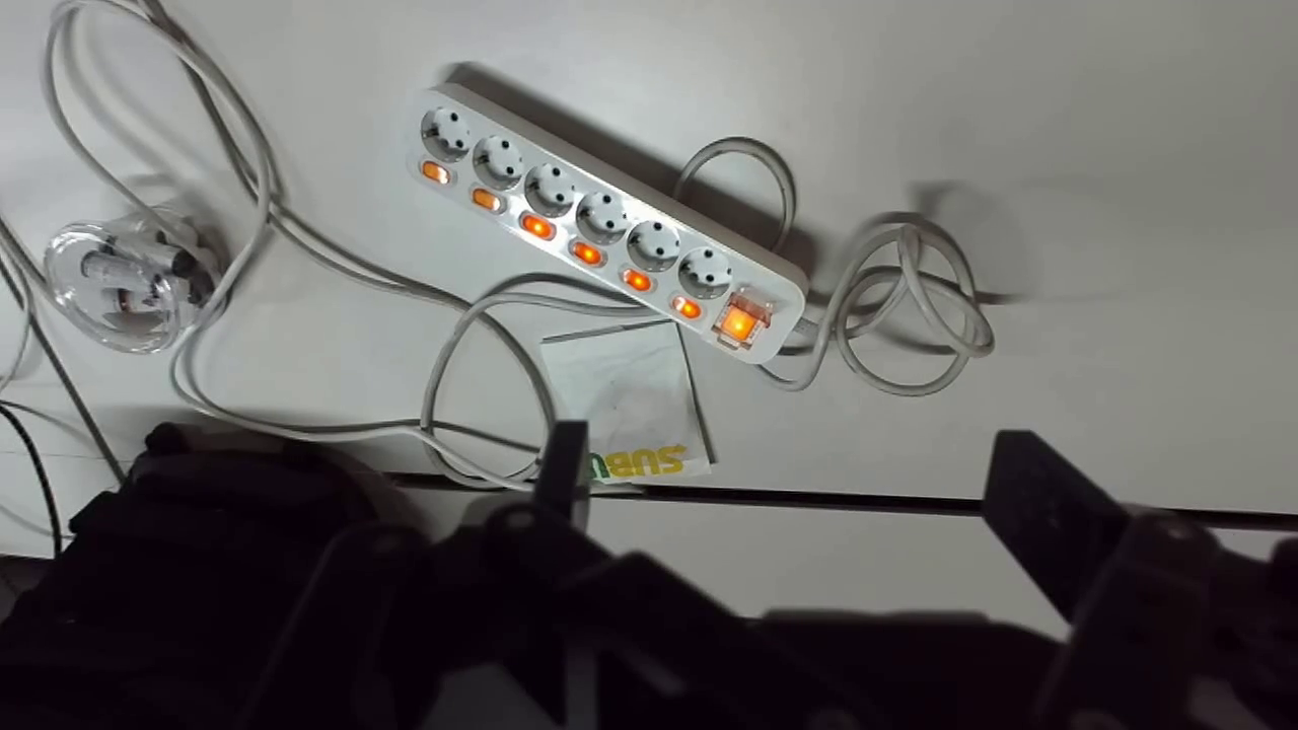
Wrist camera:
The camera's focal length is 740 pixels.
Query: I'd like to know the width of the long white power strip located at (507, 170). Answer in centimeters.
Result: Just about 8 centimeters.
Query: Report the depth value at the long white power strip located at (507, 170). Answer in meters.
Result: Its depth is about 0.55 meters.
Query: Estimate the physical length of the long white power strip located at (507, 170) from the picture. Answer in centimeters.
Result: About 31 centimeters.
